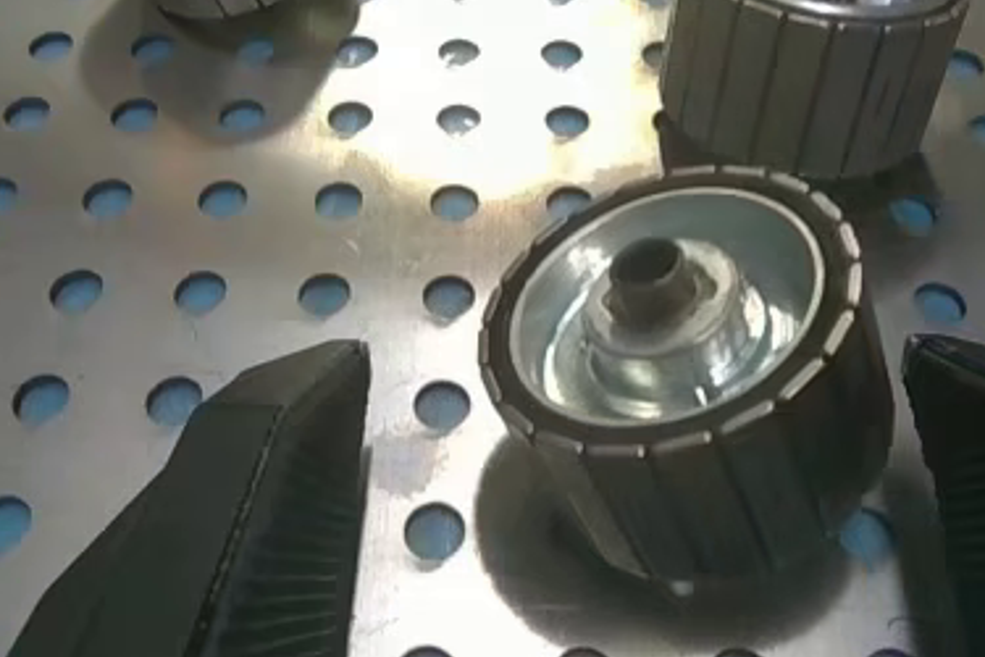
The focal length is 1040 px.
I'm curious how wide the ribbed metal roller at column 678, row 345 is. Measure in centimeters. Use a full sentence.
To grasp the ribbed metal roller at column 678, row 345, the gripper must open about 3.3 cm.
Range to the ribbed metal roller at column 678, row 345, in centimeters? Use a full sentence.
In camera coordinates, the ribbed metal roller at column 678, row 345 has a depth of 9.1 cm.
